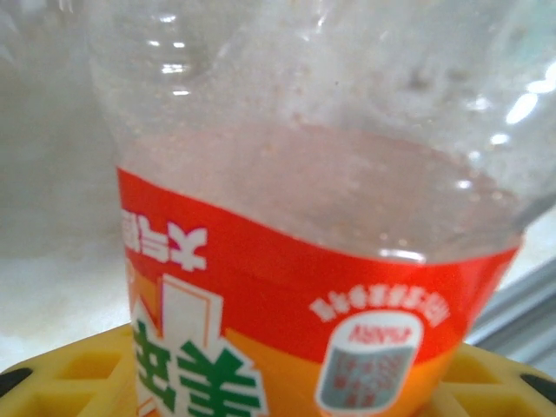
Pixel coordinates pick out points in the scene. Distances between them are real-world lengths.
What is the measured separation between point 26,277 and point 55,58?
80 millimetres

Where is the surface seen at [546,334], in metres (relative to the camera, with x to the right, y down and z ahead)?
(0.171, 0.077, 0.210)

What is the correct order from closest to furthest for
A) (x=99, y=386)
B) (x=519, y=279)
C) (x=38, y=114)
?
(x=99, y=386) → (x=38, y=114) → (x=519, y=279)

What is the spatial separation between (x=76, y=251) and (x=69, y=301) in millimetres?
20

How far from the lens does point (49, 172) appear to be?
12.3 cm

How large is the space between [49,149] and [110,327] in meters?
0.073

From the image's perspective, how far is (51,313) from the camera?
0.430ft

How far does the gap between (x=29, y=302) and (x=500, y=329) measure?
23.9 centimetres

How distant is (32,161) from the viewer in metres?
0.121

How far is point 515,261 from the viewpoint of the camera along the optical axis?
0.633 feet

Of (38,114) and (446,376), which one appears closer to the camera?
(446,376)

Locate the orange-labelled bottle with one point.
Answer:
(295, 295)

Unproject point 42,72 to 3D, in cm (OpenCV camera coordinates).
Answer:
(-8.0, -4.8, 11.8)

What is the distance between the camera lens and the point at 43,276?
0.128m

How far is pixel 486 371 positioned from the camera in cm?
6.4

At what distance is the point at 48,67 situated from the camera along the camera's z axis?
11.8 cm

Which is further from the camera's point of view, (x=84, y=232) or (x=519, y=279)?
(x=519, y=279)

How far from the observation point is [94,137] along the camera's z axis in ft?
0.412
